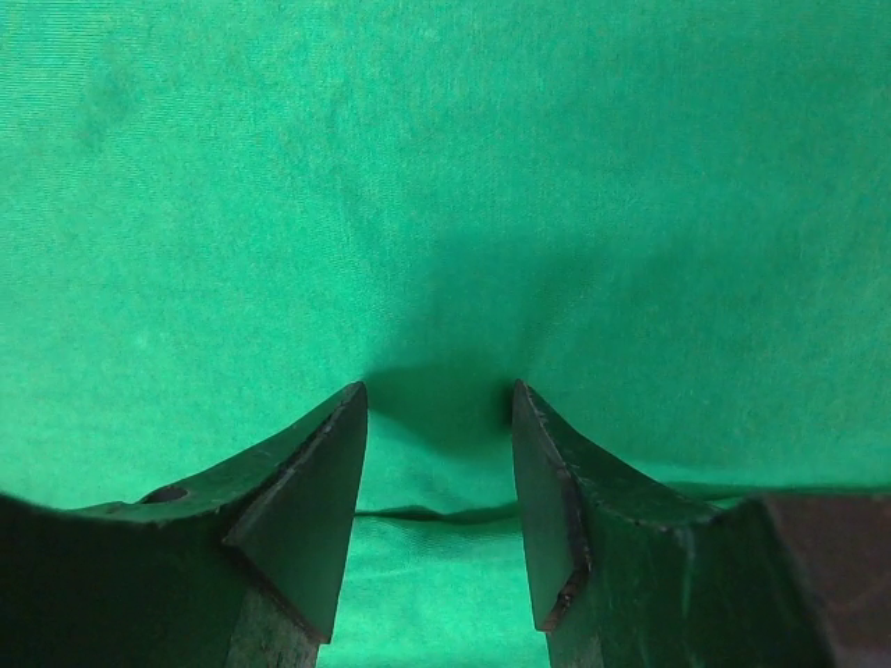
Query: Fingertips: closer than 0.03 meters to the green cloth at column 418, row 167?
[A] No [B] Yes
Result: A
